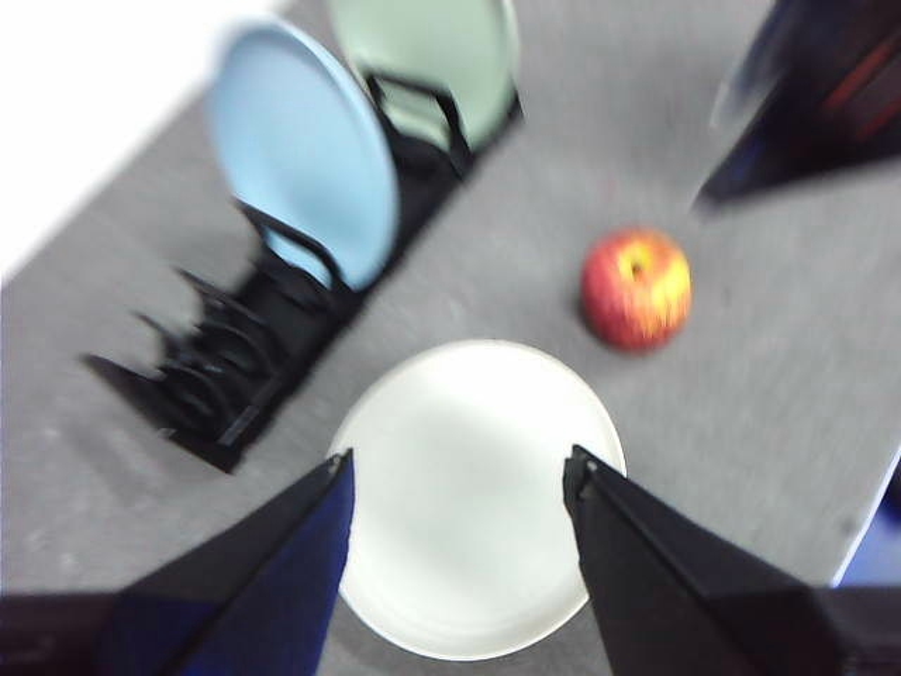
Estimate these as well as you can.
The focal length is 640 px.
Would a 310 mm advance of the TCP along its approach vector fall short of the yellow plate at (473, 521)? no
how far left-right is the yellow plate relative to the hand
Use millimetres. right: 8
Which way should the end effector shift to line up with the apple, left or right? right
What advance is still needed to bring the fingertips level with the apple, in millimetres? Number only. 272
